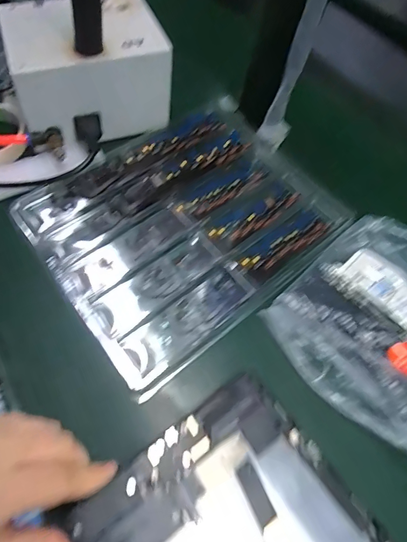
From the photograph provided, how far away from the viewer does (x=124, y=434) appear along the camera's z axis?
287mm

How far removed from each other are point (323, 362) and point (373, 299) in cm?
7.5

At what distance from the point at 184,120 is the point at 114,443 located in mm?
336

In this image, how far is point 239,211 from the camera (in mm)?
397

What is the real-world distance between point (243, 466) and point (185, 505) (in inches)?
1.66

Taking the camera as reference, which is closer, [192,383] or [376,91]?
[192,383]

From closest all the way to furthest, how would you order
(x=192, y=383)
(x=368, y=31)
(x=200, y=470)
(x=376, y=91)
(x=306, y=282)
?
1. (x=200, y=470)
2. (x=192, y=383)
3. (x=306, y=282)
4. (x=368, y=31)
5. (x=376, y=91)

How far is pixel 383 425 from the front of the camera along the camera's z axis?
30.4 cm

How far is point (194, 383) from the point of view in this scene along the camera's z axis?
1.051ft

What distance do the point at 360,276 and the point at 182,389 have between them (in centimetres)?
18.6

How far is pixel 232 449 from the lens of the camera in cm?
26.9

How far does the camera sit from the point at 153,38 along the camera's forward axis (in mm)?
352

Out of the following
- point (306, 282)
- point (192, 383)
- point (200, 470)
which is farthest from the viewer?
point (306, 282)

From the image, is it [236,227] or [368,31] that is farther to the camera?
[368,31]

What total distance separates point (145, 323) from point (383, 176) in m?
1.006

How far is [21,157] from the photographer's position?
0.392m

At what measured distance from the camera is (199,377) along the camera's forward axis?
32.2 cm

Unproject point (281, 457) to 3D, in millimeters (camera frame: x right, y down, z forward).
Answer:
(49, 118, 272)

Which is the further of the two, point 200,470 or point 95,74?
point 95,74

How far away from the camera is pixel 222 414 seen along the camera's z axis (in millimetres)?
283

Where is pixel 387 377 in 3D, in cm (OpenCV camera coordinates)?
(13.6, 7.7, 31.5)

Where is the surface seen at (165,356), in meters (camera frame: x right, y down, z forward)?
(-0.031, 0.066, 0.314)

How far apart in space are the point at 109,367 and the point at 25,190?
19.7 centimetres
